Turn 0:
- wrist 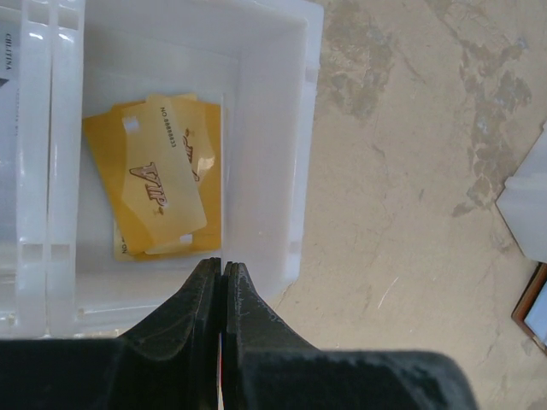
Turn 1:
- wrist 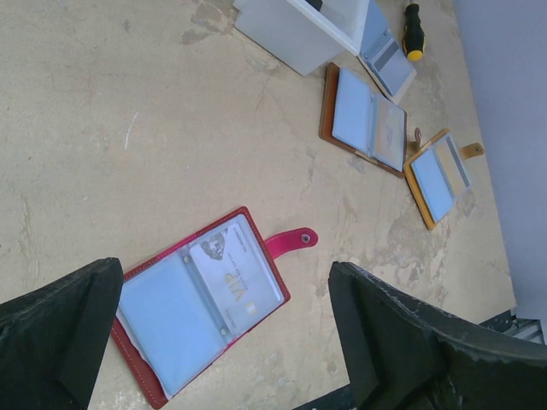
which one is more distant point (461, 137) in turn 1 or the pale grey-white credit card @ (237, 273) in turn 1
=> point (461, 137) in turn 1
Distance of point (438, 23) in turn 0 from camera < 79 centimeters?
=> Yes.
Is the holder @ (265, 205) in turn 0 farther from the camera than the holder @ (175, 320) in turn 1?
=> No.
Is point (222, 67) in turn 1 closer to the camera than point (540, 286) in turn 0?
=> Yes.
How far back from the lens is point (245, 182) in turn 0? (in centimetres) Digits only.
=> 23.6
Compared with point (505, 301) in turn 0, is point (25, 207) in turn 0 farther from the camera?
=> No.
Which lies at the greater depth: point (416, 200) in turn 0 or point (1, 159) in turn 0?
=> point (416, 200) in turn 0
